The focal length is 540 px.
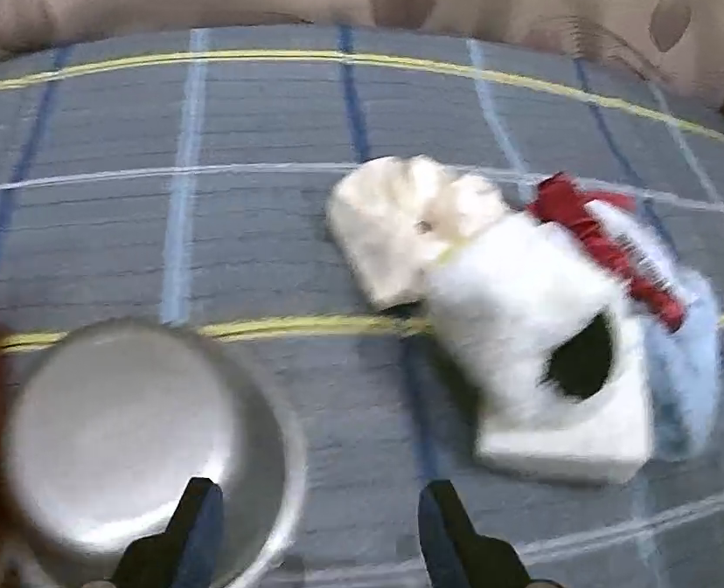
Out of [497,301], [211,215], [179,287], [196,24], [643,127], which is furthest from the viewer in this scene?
[643,127]

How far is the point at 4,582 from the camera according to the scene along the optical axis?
14.2 cm

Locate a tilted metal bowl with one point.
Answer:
(145, 444)

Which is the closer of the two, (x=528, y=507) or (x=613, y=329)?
(x=613, y=329)

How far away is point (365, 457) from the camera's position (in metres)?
0.209

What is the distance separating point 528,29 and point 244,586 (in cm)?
45.3

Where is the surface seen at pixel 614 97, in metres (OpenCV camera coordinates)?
(0.228, -0.180, 0.423)

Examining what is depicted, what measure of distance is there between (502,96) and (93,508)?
1.234 feet

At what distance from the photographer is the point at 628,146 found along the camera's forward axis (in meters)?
0.389

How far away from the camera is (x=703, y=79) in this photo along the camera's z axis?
46.6cm

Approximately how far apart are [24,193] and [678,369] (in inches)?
13.82

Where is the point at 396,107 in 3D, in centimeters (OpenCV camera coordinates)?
(2.5, -12.8, 35.1)

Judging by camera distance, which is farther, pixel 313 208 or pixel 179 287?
pixel 313 208

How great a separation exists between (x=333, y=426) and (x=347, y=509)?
35 mm

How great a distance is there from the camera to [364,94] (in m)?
0.352

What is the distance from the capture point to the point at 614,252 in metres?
0.257

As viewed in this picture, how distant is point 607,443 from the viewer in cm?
19.2

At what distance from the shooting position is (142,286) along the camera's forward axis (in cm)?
24.0
